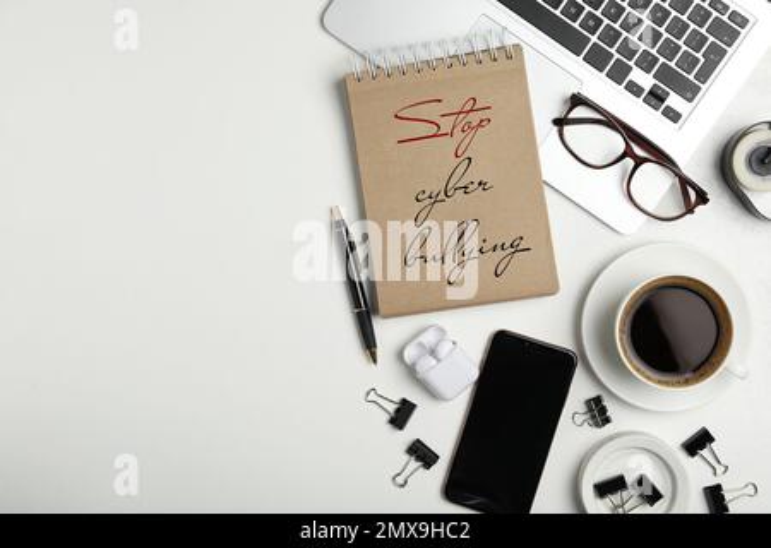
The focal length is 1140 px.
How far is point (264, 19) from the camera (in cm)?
99.3
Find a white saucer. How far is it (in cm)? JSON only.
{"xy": [622, 288], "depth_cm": 97.3}
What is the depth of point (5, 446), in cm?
100.6
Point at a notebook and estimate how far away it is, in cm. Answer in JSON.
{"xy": [449, 178], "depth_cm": 97.4}
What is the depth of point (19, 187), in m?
1.003
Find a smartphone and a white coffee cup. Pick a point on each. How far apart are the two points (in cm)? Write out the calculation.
Smartphone: at (511, 425), depth ≈ 98.3 cm
White coffee cup: at (677, 333), depth ≈ 95.1 cm
Difference across the image ≈ 15.8 cm
Depth difference = 98.3 - 95.1 = 3.2 cm
Total distance = √(difference across the image² + depth difference²) = √(15.8² + 3.2²) = 16.1 cm
